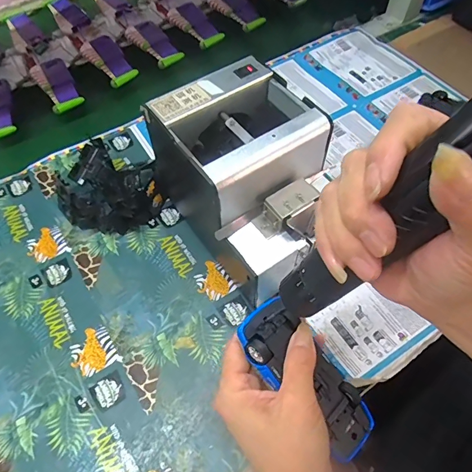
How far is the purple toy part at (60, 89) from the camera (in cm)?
55.3
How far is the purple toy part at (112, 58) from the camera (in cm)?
57.4
